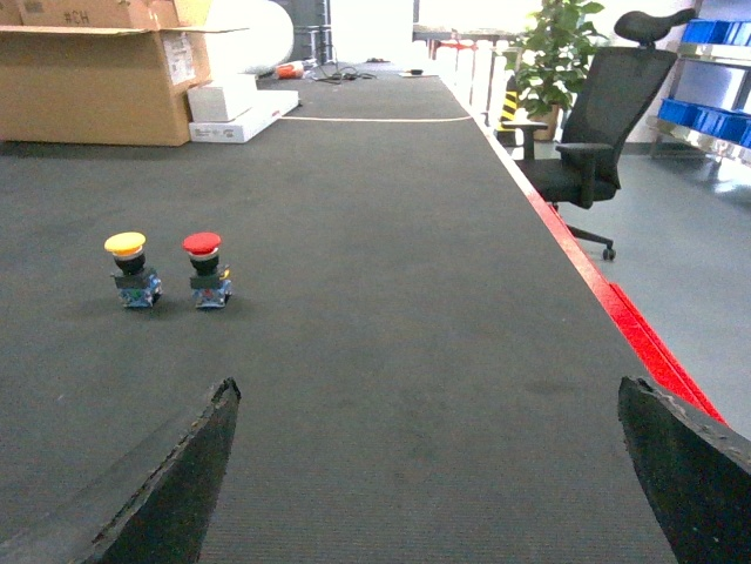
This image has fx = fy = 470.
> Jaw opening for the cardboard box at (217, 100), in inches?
4.1 in
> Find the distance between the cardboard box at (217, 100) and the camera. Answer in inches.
43.5 in
